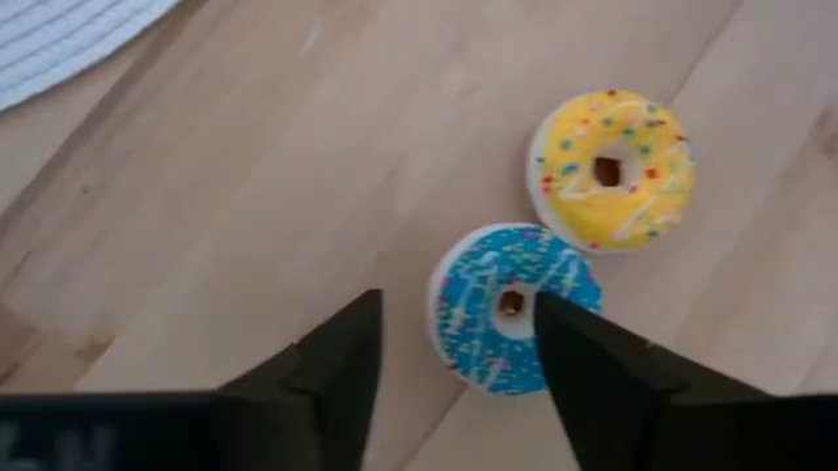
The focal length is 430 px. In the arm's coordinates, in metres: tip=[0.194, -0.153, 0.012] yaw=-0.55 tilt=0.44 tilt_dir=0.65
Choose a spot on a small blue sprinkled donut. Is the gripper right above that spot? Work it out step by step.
Small blue sprinkled donut: pixel (511, 261)
Going straight down, the gripper lands at: (460, 313)
Gap right in the image: about 0.012 m
Gap up in the image: about 0.013 m
Image right, in the arm's axes = (cos(yaw), sin(yaw)) = (cos(-0.55), sin(-0.55)) = (0.853, -0.523)
Image up, in the arm's axes = (-sin(yaw), cos(yaw)) = (0.523, 0.853)
Move = gap right * image right + gap up * image up = 0.012 * (0.853, -0.523) + 0.013 * (0.523, 0.853) = (0.017, 0.005) m
Target = tip + move = (0.194, -0.153) + (0.017, 0.005) = (0.211, -0.148) m
Length of the move = sqrt(0.017^2 + 0.005^2) = 0.018 m
Lined up (within 0.02 m)? 0.018 < 0.02, so yes
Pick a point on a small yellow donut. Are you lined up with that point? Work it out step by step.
Small yellow donut: pixel (609, 162)
Going straight down, the gripper lands at: (460, 313)
Gap right in the image: about 0.047 m
Gap up in the image: about 0.043 m
Image right, in the arm's axes = (cos(yaw), sin(yaw)) = (cos(-0.55), sin(-0.55)) = (0.853, -0.523)
Image up, in the arm's axes = (-sin(yaw), cos(yaw)) = (0.523, 0.853)
Move = gap right * image right + gap up * image up = 0.047 * (0.853, -0.523) + 0.043 * (0.523, 0.853) = (0.063, 0.012) m
Target = tip + move = (0.194, -0.153) + (0.063, 0.012) = (0.257, -0.141) m
Length of the move = sqrt(0.063^2 + 0.012^2) = 0.064 m
Lined up (within 0.02 m)? 0.064 >= 0.02, so no
